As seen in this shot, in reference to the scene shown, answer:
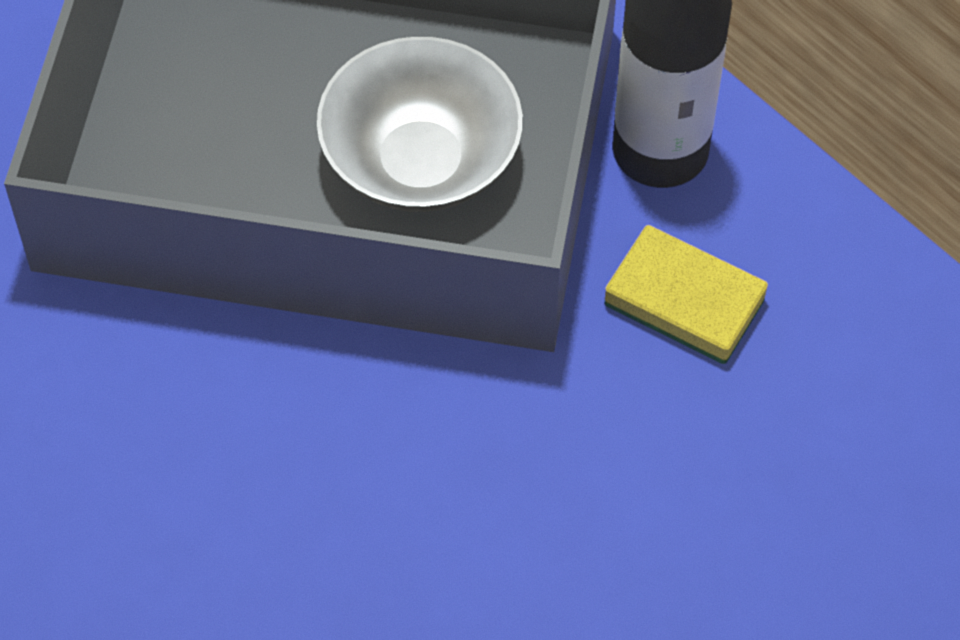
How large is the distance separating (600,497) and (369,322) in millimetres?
221

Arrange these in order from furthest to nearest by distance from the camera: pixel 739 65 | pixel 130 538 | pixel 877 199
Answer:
pixel 739 65 → pixel 877 199 → pixel 130 538

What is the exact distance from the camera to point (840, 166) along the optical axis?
185.5 centimetres

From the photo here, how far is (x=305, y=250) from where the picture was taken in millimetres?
1707

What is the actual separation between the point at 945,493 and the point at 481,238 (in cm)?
39.5

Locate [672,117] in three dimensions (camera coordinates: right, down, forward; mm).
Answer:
(142, -149, 1762)

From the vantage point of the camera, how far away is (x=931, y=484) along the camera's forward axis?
5.637 ft

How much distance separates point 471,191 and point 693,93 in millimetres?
180

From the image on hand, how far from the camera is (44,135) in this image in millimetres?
1759

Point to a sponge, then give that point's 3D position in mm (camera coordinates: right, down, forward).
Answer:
[685, 294], at (152, -19, 1768)

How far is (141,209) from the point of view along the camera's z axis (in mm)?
1698

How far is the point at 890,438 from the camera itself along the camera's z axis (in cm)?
173.7

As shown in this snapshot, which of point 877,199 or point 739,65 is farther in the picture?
point 739,65

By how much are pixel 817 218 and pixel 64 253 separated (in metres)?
0.570

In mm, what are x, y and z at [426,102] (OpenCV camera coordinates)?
(-42, -170, 1871)

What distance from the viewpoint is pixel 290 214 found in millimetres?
1827

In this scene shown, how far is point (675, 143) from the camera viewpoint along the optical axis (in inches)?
70.56

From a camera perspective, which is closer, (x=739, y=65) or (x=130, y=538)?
(x=130, y=538)
